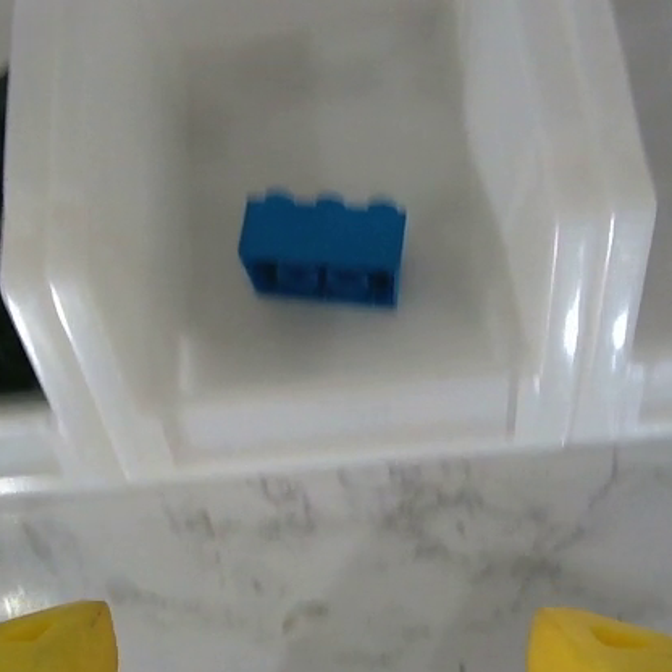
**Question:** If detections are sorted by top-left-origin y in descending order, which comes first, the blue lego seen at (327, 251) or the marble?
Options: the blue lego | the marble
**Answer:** the marble

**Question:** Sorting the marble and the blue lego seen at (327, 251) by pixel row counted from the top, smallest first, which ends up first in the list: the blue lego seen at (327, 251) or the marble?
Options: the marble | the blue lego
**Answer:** the blue lego

